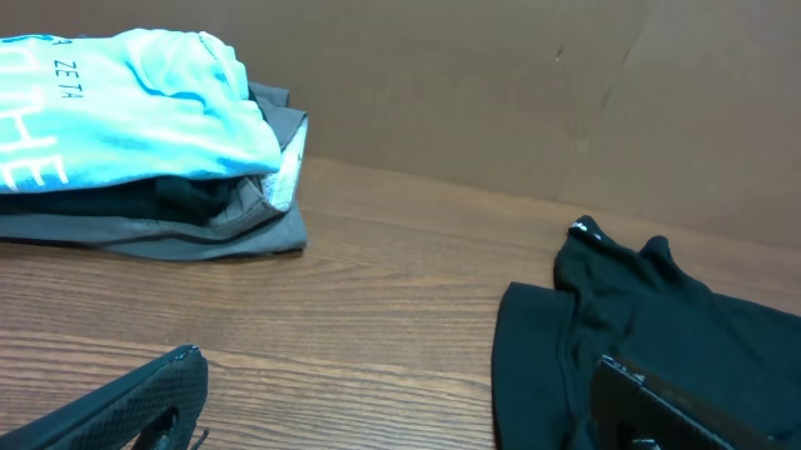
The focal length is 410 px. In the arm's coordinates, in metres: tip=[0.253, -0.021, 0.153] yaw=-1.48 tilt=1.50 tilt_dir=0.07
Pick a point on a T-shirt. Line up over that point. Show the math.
T-shirt: at (651, 326)
Going straight down, the gripper lands: below the image
Gap right in the image ≈ 0.313 m
Gap up in the image ≈ 0.251 m
Image right, in the arm's axes = (cos(yaw), sin(yaw)) = (cos(-1.48), sin(-1.48)) = (0.091, -0.996)
Image up, in the arm's axes = (-sin(yaw), cos(yaw)) = (0.996, 0.091)
Move = gap right × image right + gap up × image up = 0.313 × (0.091, -0.996) + 0.251 × (0.996, 0.091) = (0.278, -0.289) m
Goal = tip + move = (0.253, -0.021) + (0.278, -0.289) = (0.531, -0.310) m
Distance to move = √(0.278² + (-0.289)²) = 0.401 m
Lined up before the move (within 0.02 m)? 0.401 ≥ 0.02, so no
